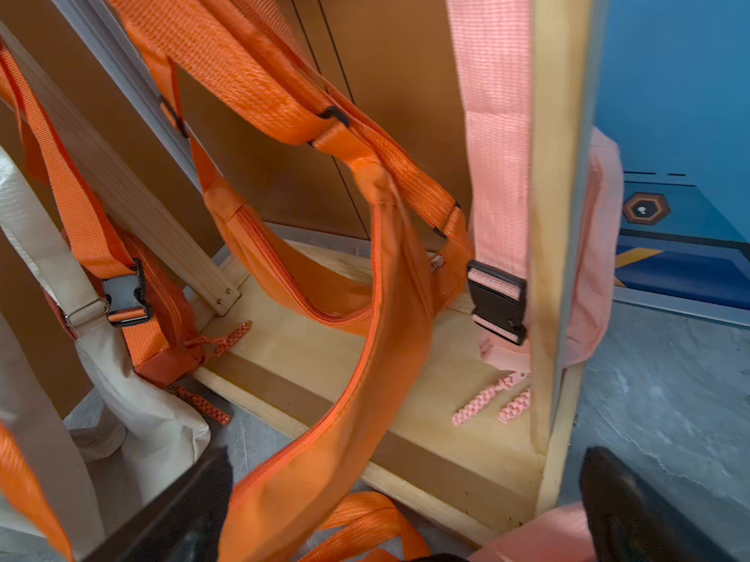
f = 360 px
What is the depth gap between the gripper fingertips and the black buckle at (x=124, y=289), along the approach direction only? 26.1 centimetres.
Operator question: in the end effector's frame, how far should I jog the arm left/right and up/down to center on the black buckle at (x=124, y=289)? Left 29.9 centimetres; down 10.4 centimetres.
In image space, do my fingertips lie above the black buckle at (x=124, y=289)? No.
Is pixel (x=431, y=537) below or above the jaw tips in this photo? Below.
